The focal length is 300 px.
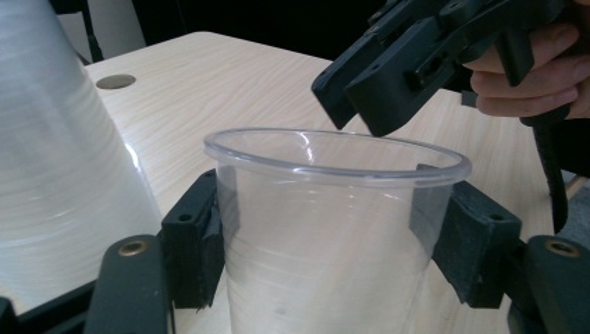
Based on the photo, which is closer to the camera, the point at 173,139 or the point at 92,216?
the point at 92,216

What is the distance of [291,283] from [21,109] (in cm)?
9.8

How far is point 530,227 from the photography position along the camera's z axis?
24.5 cm

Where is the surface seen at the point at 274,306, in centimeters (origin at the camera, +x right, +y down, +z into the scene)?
(-0.5, 3.3, 7.0)

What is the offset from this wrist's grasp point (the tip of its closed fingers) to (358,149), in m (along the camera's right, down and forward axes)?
(0.015, -0.014, 0.003)

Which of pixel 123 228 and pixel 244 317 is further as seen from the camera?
pixel 123 228

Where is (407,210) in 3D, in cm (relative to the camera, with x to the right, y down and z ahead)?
(2.3, 0.9, 6.3)

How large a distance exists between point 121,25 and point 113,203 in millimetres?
1613

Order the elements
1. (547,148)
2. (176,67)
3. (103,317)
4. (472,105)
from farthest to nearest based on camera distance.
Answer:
(176,67) > (472,105) > (547,148) > (103,317)

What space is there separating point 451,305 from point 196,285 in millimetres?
179

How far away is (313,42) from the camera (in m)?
1.030

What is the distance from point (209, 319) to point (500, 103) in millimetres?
209

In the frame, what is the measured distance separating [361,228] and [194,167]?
0.804ft

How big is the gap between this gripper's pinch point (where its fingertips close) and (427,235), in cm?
4.9

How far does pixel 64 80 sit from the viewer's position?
0.345 feet

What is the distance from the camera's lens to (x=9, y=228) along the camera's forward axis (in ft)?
0.350

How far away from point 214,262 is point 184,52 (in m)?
0.512

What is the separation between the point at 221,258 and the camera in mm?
81

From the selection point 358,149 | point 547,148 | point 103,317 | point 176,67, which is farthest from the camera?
point 176,67

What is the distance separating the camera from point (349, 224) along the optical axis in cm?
6.1

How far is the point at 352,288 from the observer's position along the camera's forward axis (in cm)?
6.6

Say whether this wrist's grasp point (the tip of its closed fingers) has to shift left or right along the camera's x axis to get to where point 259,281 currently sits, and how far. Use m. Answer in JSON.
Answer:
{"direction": "left", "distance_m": 0.018}

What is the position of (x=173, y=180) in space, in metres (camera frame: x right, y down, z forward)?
(-0.108, 0.011, 0.267)

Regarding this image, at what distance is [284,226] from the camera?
6.3cm

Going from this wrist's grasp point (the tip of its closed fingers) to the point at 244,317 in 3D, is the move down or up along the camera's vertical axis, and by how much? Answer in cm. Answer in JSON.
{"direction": "down", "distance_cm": 3.2}

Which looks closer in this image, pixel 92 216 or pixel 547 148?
pixel 92 216

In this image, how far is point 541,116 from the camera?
168 mm
